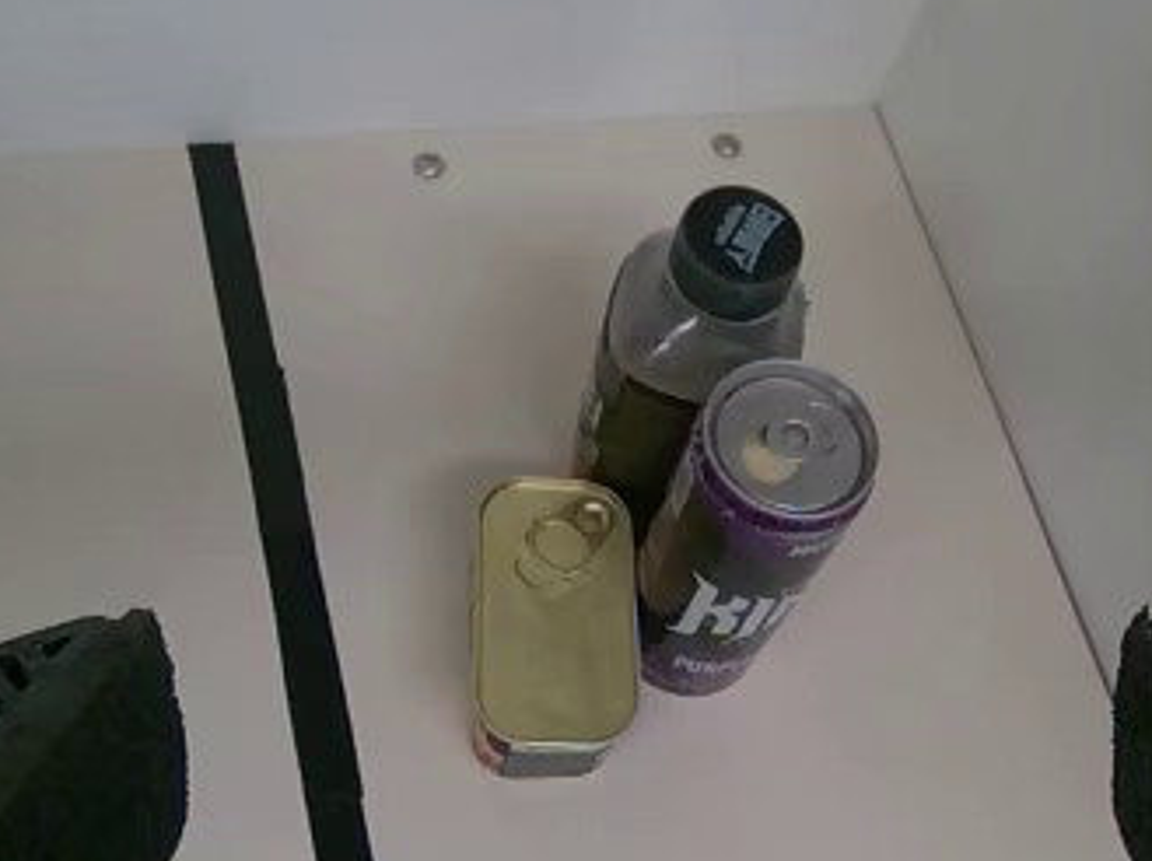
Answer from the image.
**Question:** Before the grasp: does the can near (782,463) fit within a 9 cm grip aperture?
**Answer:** yes

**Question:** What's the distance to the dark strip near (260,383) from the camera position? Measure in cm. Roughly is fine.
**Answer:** approximately 54 cm

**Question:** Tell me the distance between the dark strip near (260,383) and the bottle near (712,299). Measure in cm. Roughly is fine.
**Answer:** approximately 22 cm

